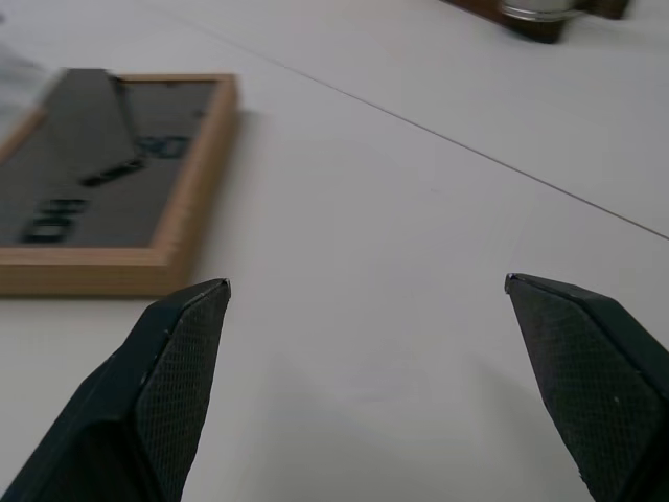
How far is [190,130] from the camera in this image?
0.764ft

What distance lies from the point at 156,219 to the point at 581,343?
0.169 metres

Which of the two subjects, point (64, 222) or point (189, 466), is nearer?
point (189, 466)

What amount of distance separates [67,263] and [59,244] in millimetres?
14

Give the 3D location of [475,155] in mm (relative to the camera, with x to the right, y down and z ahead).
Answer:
(91, -59, 256)

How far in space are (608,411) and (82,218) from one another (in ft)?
0.671

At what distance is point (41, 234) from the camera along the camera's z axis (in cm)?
18.2

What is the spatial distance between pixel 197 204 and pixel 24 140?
0.121 metres

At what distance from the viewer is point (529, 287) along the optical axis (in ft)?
0.301

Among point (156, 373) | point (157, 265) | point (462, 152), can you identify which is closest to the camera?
point (156, 373)

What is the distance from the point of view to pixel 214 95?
0.846 feet

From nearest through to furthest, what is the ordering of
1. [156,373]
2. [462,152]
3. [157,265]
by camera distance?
[156,373] → [157,265] → [462,152]

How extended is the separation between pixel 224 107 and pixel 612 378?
243mm

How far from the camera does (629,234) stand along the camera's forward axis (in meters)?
0.205

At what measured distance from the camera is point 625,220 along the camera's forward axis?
215mm

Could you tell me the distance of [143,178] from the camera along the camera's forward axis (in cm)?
20.6

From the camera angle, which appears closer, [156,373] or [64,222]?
[156,373]

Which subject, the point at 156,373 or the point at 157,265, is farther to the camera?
the point at 157,265

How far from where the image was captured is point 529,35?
1.193 ft

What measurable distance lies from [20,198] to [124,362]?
18.6cm

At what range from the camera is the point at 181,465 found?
0.070 metres

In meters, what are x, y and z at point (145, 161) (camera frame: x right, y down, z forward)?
(-0.096, -0.047, 0.215)

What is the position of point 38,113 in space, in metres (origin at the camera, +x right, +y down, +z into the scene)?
(-0.179, -0.085, 0.251)
